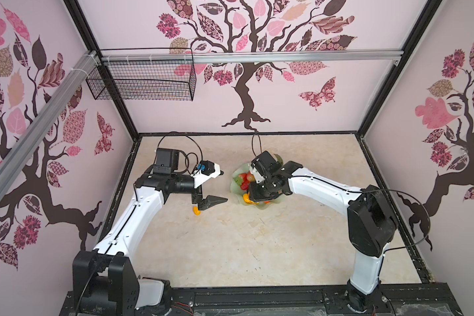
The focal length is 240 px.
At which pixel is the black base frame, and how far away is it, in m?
(414, 312), 0.743 m
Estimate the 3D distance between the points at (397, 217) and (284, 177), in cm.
67.4
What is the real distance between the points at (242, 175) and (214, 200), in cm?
31.8
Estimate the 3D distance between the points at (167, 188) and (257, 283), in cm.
46.6
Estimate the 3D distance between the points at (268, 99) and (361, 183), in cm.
56.8
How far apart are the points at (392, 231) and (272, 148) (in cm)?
71.2
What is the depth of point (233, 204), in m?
0.98
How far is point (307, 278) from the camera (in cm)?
81.3
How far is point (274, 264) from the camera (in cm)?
83.3
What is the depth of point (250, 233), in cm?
90.4
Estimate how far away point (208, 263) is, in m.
0.84
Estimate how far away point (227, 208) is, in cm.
97.0
